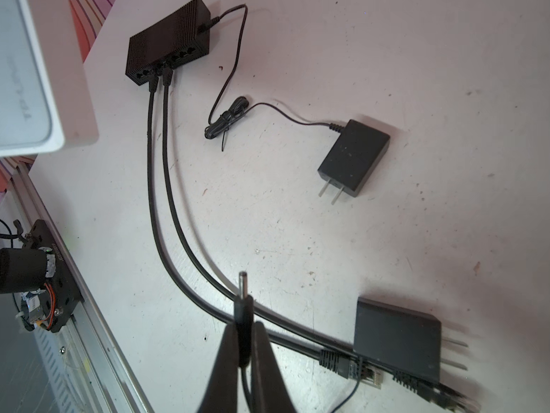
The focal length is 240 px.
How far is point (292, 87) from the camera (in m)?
0.259
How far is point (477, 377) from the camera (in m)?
0.154
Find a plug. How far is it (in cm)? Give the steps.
Location: (354, 155)
Edges: (329, 150), (369, 175)
Size in pixels = sqrt((369 - 329)**2 + (175 - 150)**2) = 47 px
Actual size ~ 3.6 cm
Distance = focal length * actual size / size in pixels = 240 * 3.6 / 47 = 18.4 cm
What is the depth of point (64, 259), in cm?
39.4
